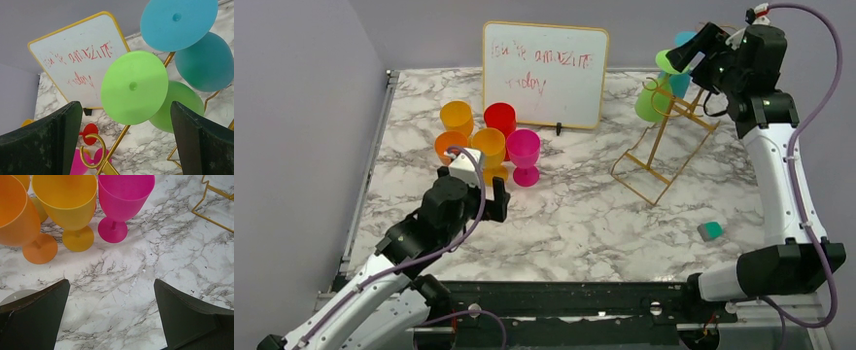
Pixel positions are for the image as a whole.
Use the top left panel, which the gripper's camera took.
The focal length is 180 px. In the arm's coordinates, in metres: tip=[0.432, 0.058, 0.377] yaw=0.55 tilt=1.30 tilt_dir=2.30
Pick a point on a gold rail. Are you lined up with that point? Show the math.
Gold rail: at (114, 148)
Going straight down, the gripper lands at: (139, 110)
Gap right in the image ≈ -0.038 m
Gap up in the image ≈ -0.031 m
Image right, in the arm's axes = (cos(yaw), sin(yaw)) = (cos(0.55), sin(0.55)) = (0.853, 0.523)
Image up, in the arm's axes = (-sin(yaw), cos(yaw)) = (-0.523, 0.853)
Move = gap right × image right + gap up × image up = -0.038 × (0.853, 0.523) + (-0.031) × (-0.523, 0.853) = (-0.016, -0.046) m
Goal = tip + move = (0.432, 0.058) + (-0.016, -0.046) = (0.416, 0.012) m
Distance to move = √((-0.016)² + (-0.046)²) = 0.049 m
Lined up (within 0.02 m)? 0.049 ≥ 0.02, so no
